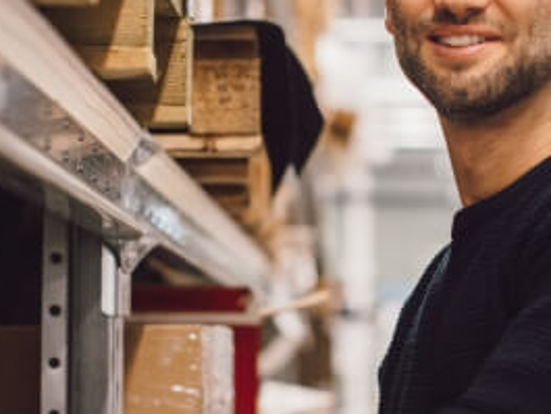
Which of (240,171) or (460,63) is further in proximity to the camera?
(240,171)

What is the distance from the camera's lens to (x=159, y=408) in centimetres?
212

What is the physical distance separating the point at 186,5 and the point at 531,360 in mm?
816

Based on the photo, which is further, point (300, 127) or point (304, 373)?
point (304, 373)

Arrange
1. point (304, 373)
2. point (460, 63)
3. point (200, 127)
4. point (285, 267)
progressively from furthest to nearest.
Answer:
point (304, 373) → point (285, 267) → point (200, 127) → point (460, 63)

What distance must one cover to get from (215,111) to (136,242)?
1.43 feet

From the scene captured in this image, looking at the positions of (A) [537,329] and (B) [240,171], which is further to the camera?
(B) [240,171]

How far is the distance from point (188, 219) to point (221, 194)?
1.34 feet

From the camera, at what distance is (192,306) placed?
2.75 m

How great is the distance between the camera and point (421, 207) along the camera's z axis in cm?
1785

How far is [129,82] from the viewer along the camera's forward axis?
1777mm

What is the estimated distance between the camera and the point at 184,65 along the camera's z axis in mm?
1887

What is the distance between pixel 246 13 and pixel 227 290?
5.33 feet

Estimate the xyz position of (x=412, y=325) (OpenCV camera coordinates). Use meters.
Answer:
(0.22, 0.19, 2.02)

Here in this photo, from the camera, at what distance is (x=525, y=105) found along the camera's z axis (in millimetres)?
1844

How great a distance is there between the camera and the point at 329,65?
5563 millimetres

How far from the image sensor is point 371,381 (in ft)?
55.0

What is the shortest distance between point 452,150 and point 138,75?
0.57m

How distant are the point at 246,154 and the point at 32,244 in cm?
80

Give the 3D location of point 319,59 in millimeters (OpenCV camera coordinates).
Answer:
(189, -630, 5536)

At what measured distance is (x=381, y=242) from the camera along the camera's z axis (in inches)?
703

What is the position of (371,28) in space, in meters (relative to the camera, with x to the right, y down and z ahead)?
(1.06, -1.96, 14.19)

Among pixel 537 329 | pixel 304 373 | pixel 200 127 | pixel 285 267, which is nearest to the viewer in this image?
pixel 537 329
